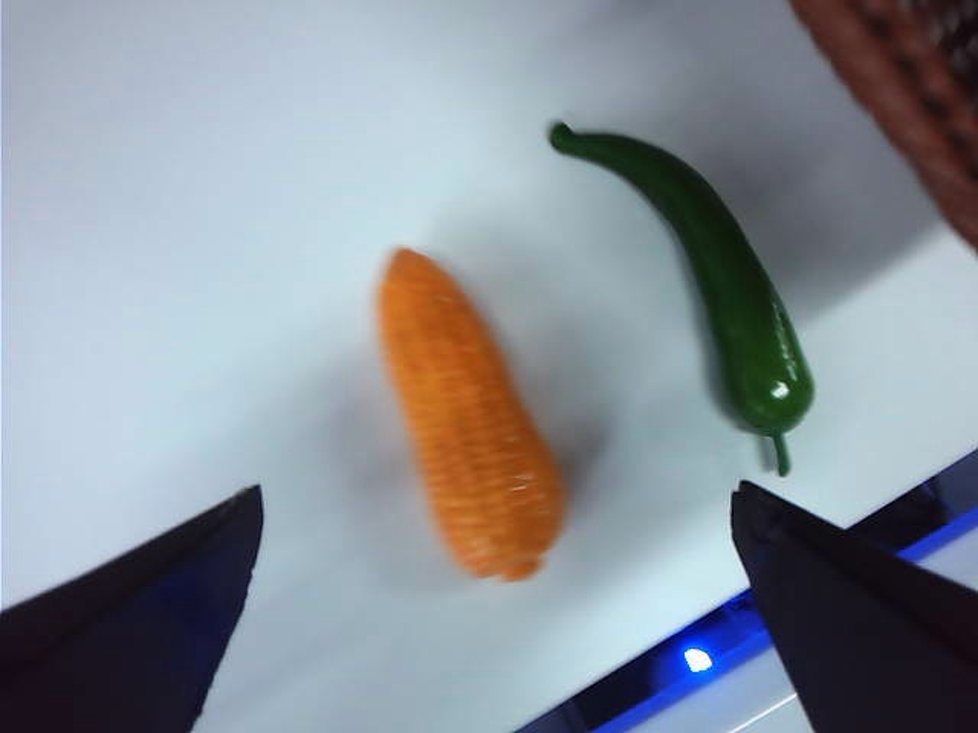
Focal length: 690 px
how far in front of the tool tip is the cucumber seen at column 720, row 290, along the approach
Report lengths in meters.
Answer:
0.154 m
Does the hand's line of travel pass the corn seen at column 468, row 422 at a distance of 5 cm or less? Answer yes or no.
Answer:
yes
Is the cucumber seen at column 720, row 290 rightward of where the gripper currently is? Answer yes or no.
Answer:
yes
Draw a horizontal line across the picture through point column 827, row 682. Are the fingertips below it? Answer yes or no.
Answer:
no
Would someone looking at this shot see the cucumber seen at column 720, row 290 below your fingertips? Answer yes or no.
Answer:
no
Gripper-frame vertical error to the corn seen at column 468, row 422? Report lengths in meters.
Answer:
down by 0.037 m
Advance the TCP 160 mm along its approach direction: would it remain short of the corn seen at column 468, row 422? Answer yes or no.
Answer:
no
